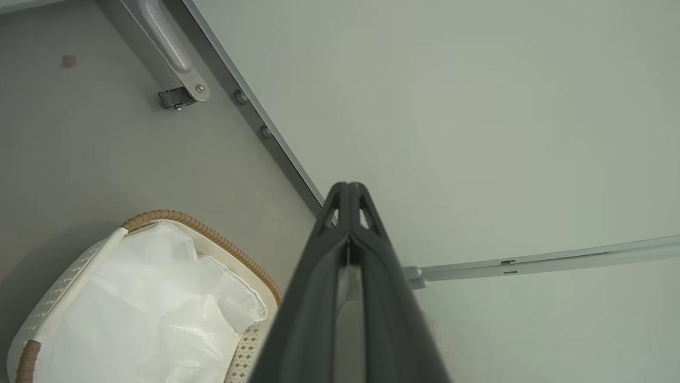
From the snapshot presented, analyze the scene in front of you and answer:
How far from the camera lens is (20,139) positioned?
349 millimetres

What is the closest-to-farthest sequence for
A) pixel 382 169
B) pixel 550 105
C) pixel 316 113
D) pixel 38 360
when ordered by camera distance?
pixel 38 360, pixel 550 105, pixel 316 113, pixel 382 169

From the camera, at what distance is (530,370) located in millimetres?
1160

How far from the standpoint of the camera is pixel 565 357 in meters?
1.048

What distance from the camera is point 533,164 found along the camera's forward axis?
0.598m

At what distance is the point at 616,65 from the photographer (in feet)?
1.458

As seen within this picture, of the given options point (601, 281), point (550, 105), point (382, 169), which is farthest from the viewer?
point (601, 281)

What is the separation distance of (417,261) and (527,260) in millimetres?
293

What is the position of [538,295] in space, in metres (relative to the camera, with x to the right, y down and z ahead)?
(0.588, 0.306, 0.864)

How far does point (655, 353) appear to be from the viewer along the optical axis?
92.0 cm

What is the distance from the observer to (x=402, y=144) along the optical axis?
63.9 centimetres

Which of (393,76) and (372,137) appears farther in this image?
(372,137)

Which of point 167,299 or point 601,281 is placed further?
point 601,281

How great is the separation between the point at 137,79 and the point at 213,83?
0.176 m

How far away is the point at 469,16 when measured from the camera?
1.481ft

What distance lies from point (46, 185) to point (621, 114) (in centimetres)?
90.1

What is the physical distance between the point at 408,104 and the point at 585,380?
134.4 centimetres

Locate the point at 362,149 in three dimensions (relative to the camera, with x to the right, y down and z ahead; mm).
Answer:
(54, -98, 671)

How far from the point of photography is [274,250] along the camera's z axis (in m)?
0.715

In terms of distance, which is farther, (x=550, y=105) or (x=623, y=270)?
(x=623, y=270)

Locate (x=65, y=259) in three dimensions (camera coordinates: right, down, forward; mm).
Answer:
(-354, 88, 370)

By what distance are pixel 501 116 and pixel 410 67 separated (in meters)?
0.199

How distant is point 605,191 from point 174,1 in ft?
3.203
